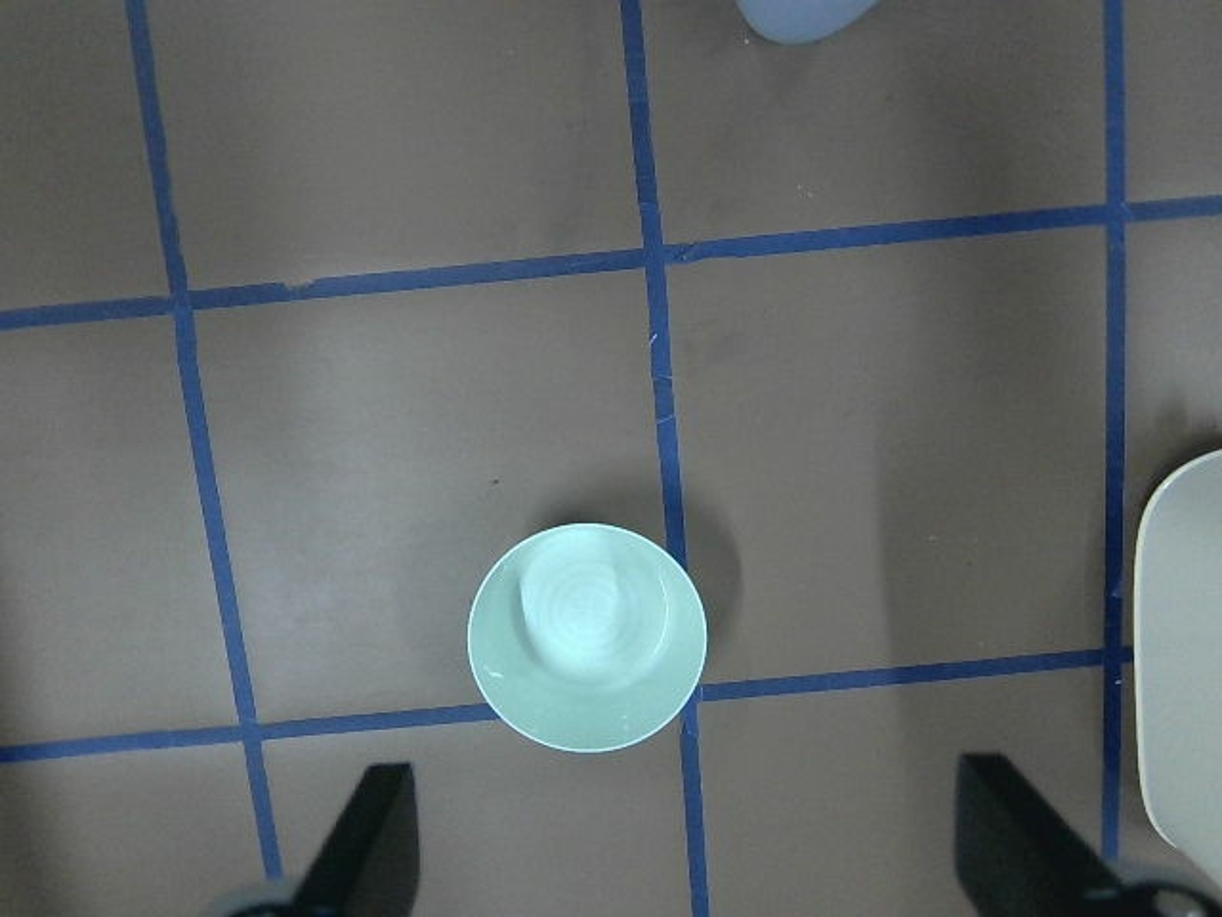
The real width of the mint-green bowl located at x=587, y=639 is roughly 0.120m.
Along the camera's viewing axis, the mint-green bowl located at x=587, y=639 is 0.483m out.
